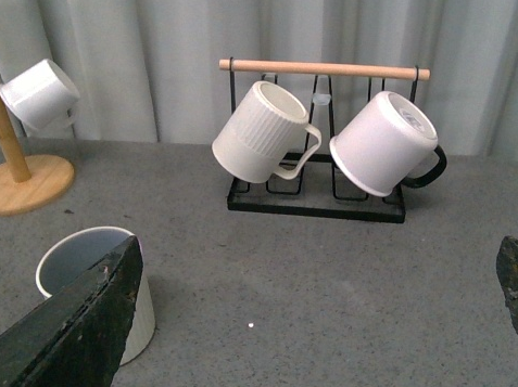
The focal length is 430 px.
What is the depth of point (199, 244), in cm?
50.6
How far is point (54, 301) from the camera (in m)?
0.074
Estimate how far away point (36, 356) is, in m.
0.063
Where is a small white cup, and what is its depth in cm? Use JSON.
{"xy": [39, 95], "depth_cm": 52.7}
